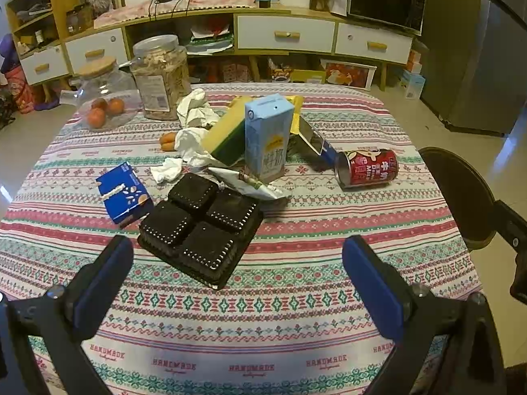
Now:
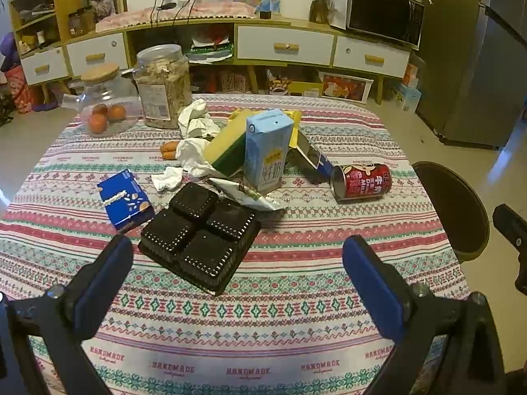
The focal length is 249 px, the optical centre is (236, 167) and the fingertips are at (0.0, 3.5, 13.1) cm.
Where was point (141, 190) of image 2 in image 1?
[140, 183]
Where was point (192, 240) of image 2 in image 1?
[191, 232]
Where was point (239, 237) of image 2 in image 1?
[241, 228]
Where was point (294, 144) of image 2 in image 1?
[296, 130]
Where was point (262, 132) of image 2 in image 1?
[262, 118]
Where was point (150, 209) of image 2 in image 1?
[149, 202]
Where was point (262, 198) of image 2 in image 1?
[263, 187]
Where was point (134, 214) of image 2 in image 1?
[132, 208]
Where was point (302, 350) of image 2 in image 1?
[307, 345]
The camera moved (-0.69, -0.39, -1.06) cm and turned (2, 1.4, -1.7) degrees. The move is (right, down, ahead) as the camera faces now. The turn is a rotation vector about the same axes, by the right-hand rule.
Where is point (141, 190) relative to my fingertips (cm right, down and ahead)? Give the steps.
In image 1: (140, 183)
Lens distortion: small
Corrected for the turn = (140, 183) rotated by (-2, -1.4, 1.7) degrees = (132, 189)
Disparity in x = 132 - 141 = -9 px, too small to triangulate
Depth ≈ 31.7 cm
Right of the camera ≈ -12.8 cm
Down from the camera ≈ 3.1 cm
From the fingertips = (right, down, depth) - fingertips = (-12.8, 3.1, 31.7) - (0.0, 3.5, 13.1) = (-12.8, -0.4, 18.6) cm
If I closed now, would that point be between the fingertips? no
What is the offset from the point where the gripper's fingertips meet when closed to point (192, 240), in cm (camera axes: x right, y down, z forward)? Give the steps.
In image 1: (191, 232)
Lens distortion: too large to triangulate
Depth ≈ 25.4 cm
Right of the camera ≈ -4.7 cm
Down from the camera ≈ 7.7 cm
From the fingertips = (right, down, depth) - fingertips = (-4.7, 7.7, 25.4) - (0.0, 3.5, 13.1) = (-4.7, 4.2, 12.3) cm
If I closed now, would that point be between the fingertips? no
